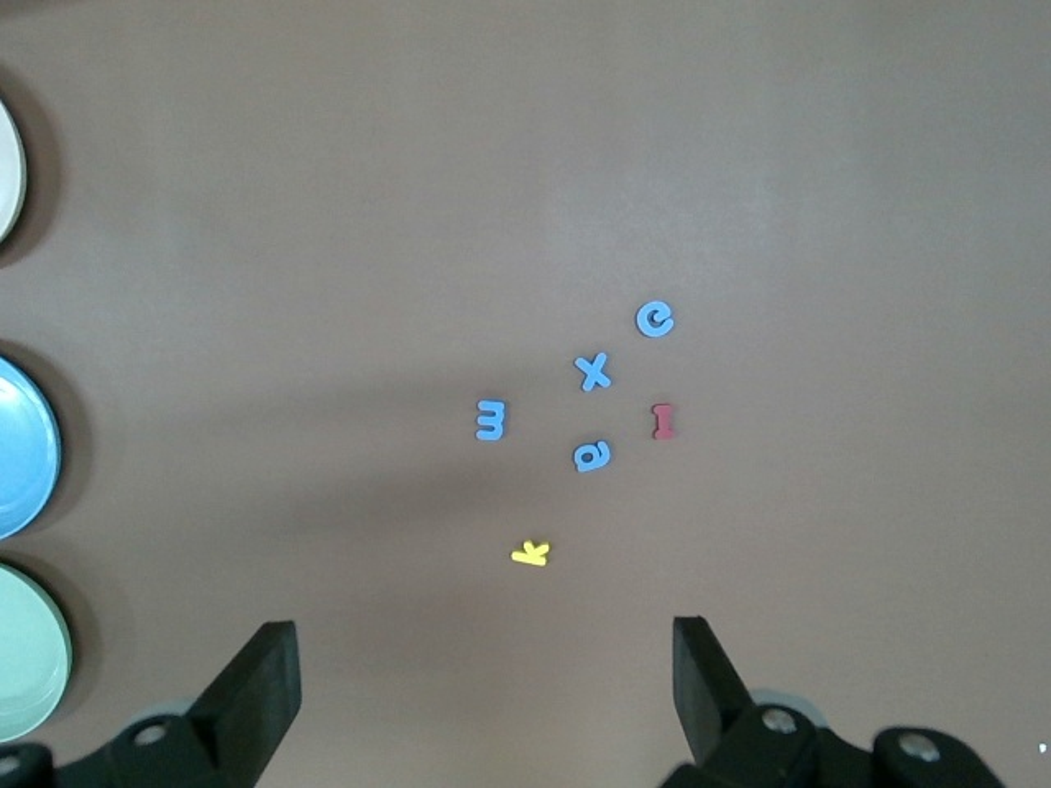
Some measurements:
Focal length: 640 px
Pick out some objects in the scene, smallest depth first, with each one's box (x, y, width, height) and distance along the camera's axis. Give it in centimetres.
1. blue letter: [636, 300, 39, 38], 57.1 cm
2. blue letter: [575, 353, 36, 39], 58.0 cm
3. blue letter: [573, 440, 38, 33], 59.2 cm
4. blue letter: [476, 401, 30, 41], 59.2 cm
5. blue plate: [0, 358, 61, 182], 60.9 cm

